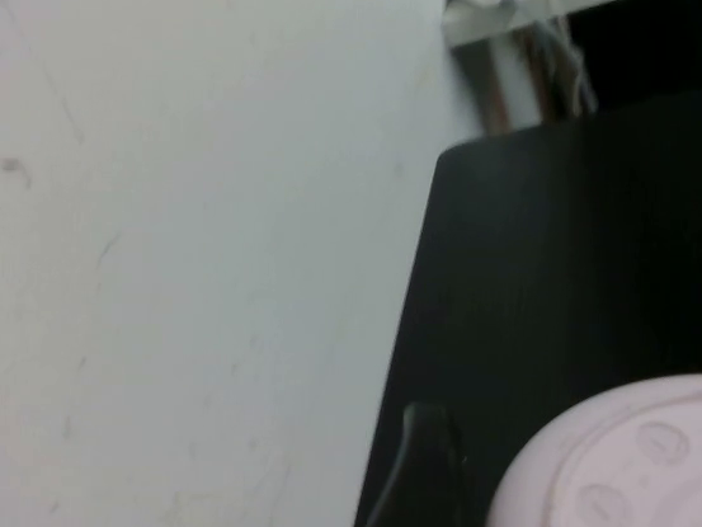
Input: Depth reading at pixel (413, 94)?
Output: About 65.9 cm.
Input: I'd like to know the distance between pixel (432, 216) and pixel (103, 254).
Output: About 41.4 cm.
Input: Is the distance from the camera to pixel (103, 254) smaller than the distance from the camera to pixel (269, 116)?
Output: Yes.
Input: How far into the scene is pixel (52, 351), counting from the camera?
Output: About 24.1 cm.
Input: camera to pixel (432, 216) distance pls
Output: About 65.1 cm.
Input: Can you estimate how far pixel (314, 64) is from pixel (52, 351)?
Output: About 27.8 cm.
Input: camera to pixel (151, 233) longer than camera to pixel (314, 64)?
Output: No.
